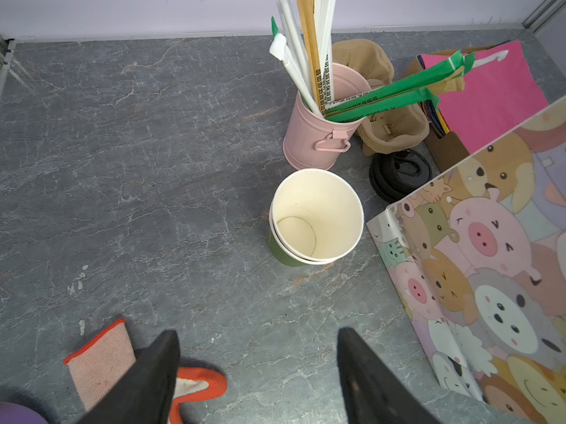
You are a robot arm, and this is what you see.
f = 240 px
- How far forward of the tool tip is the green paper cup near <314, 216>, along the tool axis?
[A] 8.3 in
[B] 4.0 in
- A
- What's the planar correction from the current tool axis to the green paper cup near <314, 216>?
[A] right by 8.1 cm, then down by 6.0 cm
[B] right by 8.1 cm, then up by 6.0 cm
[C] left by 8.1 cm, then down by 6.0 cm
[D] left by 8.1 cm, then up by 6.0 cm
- A
